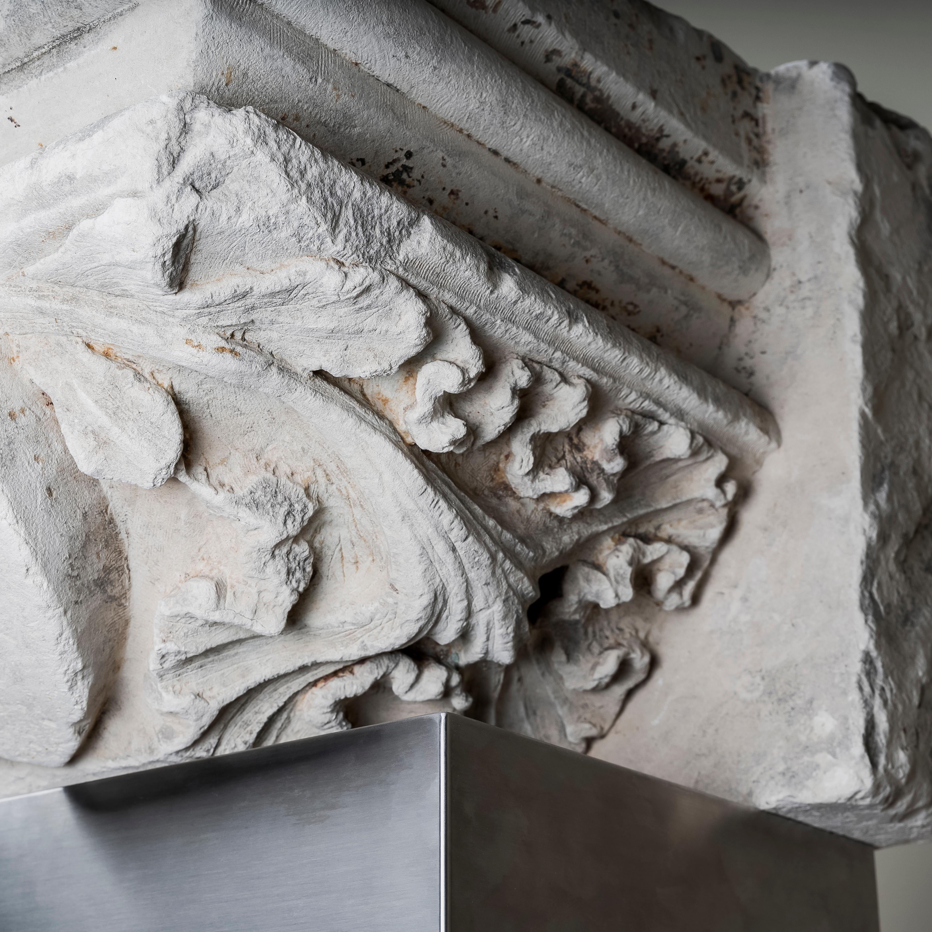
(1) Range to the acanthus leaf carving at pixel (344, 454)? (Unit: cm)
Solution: It's roughly 64.1 centimetres from the lens.
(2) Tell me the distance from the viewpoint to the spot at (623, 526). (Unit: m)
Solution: 0.732 metres or so.
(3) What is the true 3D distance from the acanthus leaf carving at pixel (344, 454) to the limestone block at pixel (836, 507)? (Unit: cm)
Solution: roughly 20.6 centimetres
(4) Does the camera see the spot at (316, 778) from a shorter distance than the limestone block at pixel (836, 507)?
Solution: Yes
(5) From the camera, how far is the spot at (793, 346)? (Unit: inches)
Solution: I'd estimate 29.6 inches.
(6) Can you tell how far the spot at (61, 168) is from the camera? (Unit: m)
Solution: Somewhere near 0.592 metres.
